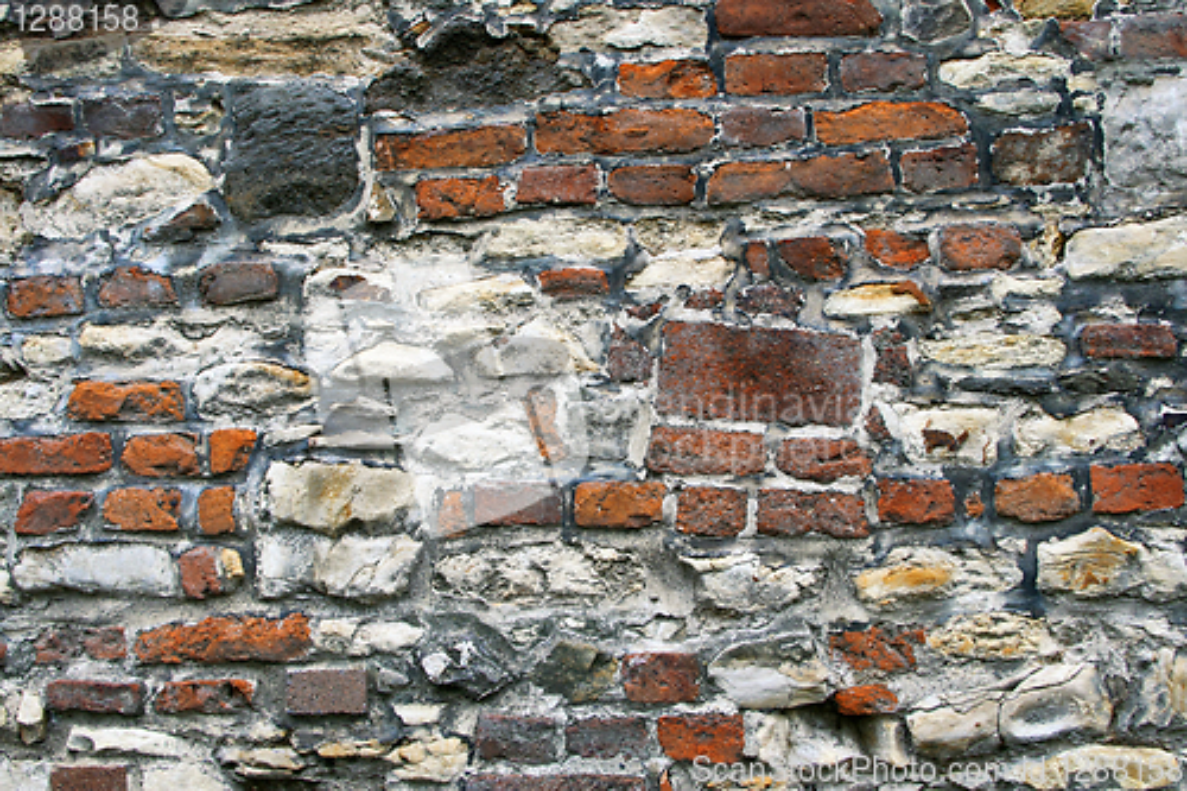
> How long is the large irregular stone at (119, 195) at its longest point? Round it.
23 cm
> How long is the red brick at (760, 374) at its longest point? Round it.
24 cm
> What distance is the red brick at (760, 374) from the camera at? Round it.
117 cm
